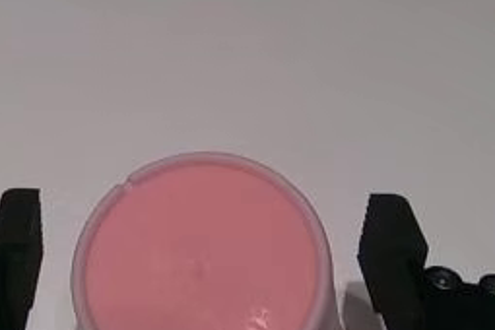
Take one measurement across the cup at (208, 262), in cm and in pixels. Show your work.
Real size ≈ 5.3 cm
Edges: (74, 256), (332, 268)
Size in the image = √((332 - 74)² + (268 - 256)²) = 258 px
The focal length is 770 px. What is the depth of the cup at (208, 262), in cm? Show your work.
Distance from the camera = focal length · real size / size in the image = 770 · 5.3 / 258 = 15.8 cm
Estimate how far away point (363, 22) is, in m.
0.281
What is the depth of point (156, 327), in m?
0.151
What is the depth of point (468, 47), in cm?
26.9
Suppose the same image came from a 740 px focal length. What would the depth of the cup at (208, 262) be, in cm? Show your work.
Distance from the camera = focal length · real size / size in the image = 740 · 5.3 / 258 = 15.2 cm
